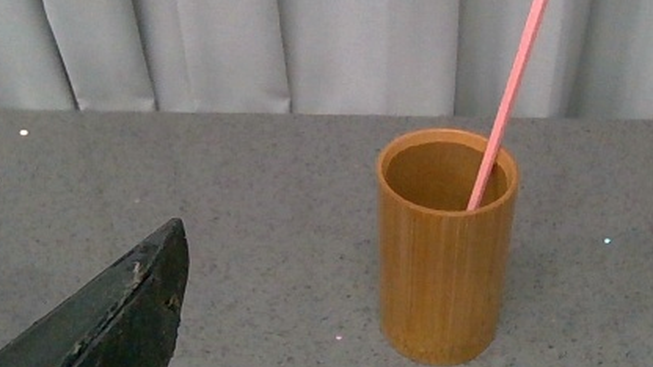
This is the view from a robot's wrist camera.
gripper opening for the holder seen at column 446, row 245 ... 0.075 m
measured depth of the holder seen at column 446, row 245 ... 0.343 m
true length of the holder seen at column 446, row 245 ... 0.149 m
